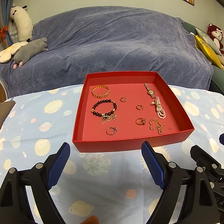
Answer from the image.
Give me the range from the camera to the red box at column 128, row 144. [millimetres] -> It's about 179 millimetres away.
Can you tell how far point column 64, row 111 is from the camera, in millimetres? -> Close to 279 millimetres.
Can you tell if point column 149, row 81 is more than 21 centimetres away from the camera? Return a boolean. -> true
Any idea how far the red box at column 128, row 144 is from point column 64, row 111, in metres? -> That's roughly 0.198 metres.
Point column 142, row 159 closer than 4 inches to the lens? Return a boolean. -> false
